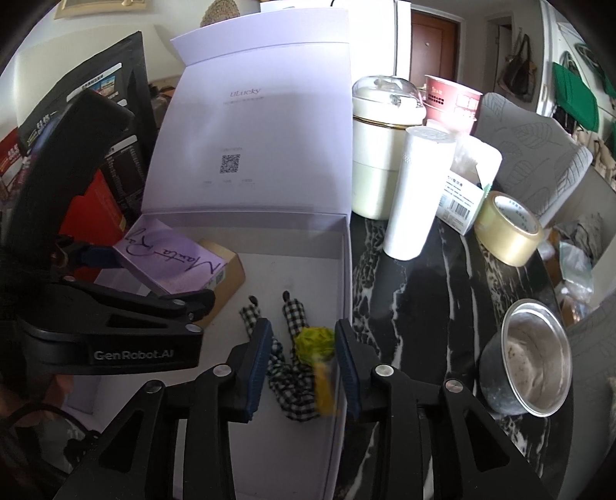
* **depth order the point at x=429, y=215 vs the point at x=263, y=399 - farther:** point at x=429, y=215
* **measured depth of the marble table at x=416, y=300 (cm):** 20
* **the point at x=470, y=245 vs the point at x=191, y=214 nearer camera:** point at x=191, y=214
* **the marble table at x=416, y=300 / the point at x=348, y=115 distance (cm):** 18
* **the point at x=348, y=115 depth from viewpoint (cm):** 19
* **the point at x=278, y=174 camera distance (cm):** 19
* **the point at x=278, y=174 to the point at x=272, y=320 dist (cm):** 12
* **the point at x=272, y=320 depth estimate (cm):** 19
